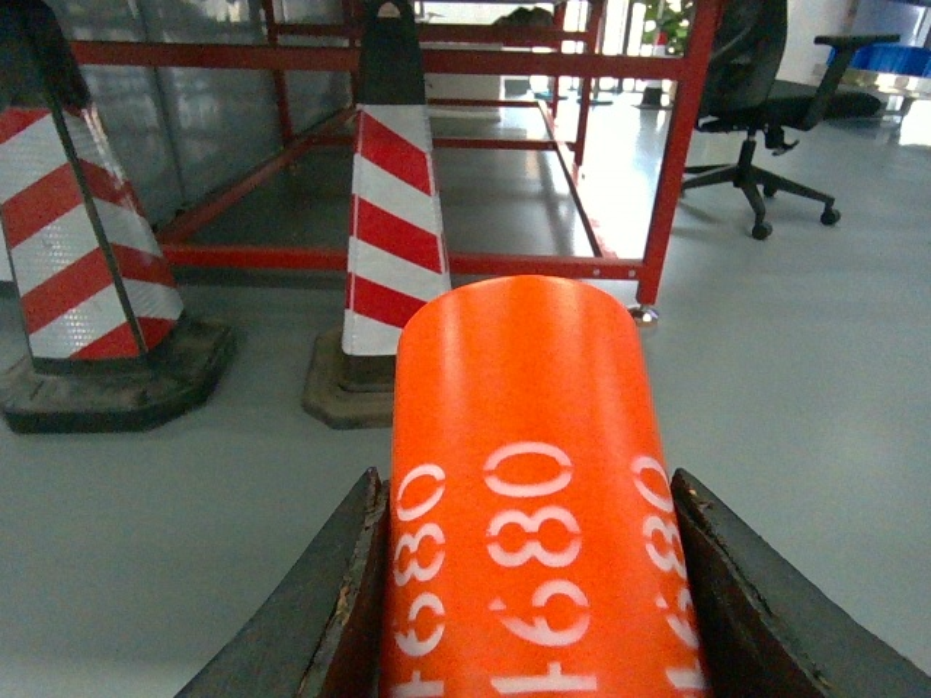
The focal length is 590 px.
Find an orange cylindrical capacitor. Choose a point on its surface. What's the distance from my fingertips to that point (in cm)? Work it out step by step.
Where the fingertips would meet: pixel (525, 494), depth ≈ 10.0 cm
Orange cylindrical capacitor: pixel (531, 508), depth ≈ 7.1 cm
Forward = object depth - fingertip depth = 7.1 - 10.0 = -2.9 cm
Right of the fingertips ≈ -0.2 cm
Down from the fingertips ≈ -0.5 cm
Straight-line distance = √(forward² + right² + down²) = √((-2.9)² + (-0.2)² + (-0.5)²) = 2.9 cm
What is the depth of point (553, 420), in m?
0.08
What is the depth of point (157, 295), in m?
1.07
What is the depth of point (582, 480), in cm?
7.4
